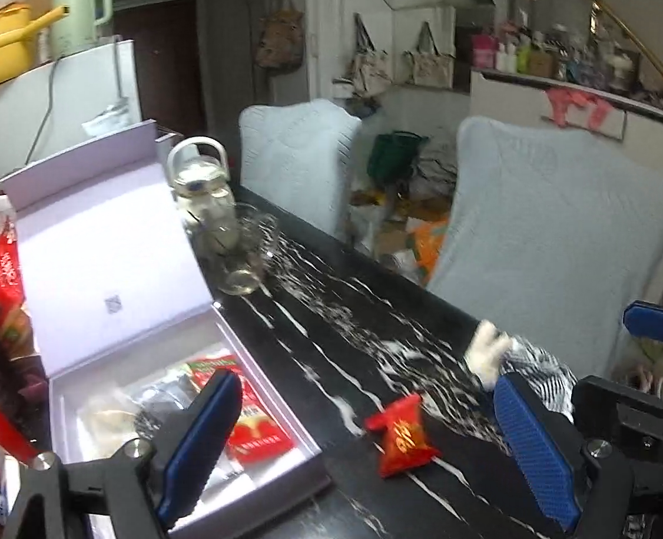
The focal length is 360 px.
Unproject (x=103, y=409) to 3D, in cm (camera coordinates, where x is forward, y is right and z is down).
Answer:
(32.5, -25.9, 15.3)

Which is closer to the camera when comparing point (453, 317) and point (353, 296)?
point (453, 317)

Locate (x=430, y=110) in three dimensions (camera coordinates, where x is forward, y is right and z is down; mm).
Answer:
(2094, 613, -1022)

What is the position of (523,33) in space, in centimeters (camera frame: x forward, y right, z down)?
(129.9, 90.1, -116.1)

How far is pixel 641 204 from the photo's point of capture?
40.3cm

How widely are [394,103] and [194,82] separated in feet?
7.509

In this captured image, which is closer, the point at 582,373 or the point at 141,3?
the point at 582,373

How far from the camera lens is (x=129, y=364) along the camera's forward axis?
1.140 feet

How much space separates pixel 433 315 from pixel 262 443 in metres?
0.262

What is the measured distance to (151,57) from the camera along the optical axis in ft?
9.263

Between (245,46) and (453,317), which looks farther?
(245,46)

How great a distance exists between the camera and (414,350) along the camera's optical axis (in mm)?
389

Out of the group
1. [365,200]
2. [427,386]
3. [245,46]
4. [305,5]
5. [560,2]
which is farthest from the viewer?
[245,46]

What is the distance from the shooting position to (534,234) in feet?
1.809

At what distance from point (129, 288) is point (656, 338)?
0.453m

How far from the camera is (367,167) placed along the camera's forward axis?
2.275m

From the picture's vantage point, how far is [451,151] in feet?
6.375

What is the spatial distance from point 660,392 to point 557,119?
1178 millimetres

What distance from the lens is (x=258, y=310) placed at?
470mm

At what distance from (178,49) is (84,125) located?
3364 mm

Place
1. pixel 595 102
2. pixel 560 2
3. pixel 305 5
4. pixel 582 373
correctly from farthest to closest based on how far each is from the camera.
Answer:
pixel 305 5, pixel 560 2, pixel 595 102, pixel 582 373

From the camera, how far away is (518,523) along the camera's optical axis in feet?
0.681

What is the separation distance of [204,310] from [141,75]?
3632mm
